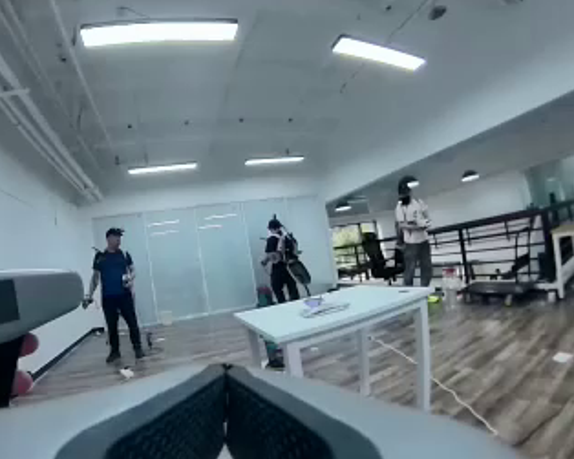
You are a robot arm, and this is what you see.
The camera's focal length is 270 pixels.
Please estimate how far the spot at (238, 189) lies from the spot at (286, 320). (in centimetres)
510.8 centimetres
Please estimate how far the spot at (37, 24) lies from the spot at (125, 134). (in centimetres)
266.8 centimetres
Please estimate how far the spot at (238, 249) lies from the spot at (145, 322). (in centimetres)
246.6 centimetres
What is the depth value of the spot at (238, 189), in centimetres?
602.6 centimetres
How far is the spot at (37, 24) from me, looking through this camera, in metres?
1.646 metres
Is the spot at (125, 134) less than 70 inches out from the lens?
no
